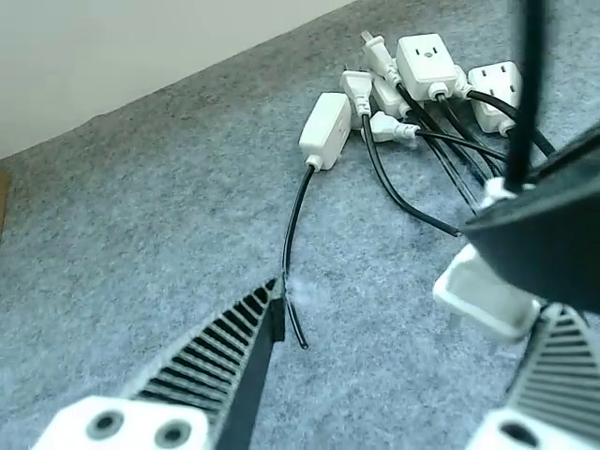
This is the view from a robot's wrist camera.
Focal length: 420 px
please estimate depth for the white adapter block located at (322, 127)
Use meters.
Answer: 0.324 m
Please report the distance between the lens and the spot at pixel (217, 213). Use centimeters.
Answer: 34.0 cm
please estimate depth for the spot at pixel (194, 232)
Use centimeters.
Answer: 33.4 cm
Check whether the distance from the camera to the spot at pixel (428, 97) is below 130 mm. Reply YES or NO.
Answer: NO
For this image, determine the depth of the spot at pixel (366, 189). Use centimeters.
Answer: 30.8 cm
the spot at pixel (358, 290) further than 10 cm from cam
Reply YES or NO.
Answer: YES
